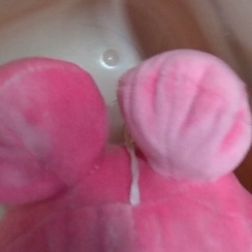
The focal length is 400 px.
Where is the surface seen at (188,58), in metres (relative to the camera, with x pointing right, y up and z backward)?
(0.026, 0.028, -0.167)

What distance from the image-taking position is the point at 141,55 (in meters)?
0.255

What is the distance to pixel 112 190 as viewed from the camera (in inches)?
6.91

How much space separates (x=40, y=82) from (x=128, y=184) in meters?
0.056

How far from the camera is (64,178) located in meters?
0.177

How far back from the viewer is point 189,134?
165 mm

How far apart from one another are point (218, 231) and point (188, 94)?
0.193 ft

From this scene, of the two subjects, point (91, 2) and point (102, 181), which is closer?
point (102, 181)

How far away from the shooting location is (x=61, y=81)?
6.88 inches

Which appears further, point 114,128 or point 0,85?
point 114,128

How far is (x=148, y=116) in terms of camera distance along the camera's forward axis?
0.169 meters

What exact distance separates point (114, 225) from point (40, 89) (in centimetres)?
6.3

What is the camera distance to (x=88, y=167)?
0.180 metres

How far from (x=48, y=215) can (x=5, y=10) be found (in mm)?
121

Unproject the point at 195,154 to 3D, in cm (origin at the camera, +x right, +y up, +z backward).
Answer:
(2.9, -1.2, -16.7)

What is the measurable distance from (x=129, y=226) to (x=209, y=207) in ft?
0.114

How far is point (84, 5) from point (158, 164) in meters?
0.123

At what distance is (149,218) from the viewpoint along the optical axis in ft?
0.547

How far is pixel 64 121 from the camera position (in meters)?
0.173

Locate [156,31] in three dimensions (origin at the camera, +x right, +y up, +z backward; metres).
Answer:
(0.019, 0.058, -0.247)

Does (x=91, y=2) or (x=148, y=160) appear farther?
(x=91, y=2)
